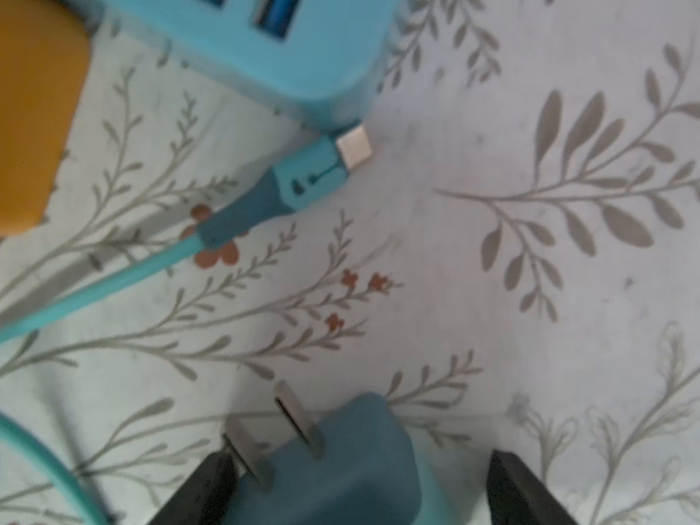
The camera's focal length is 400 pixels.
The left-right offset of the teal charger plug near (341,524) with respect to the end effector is 4 millimetres left.
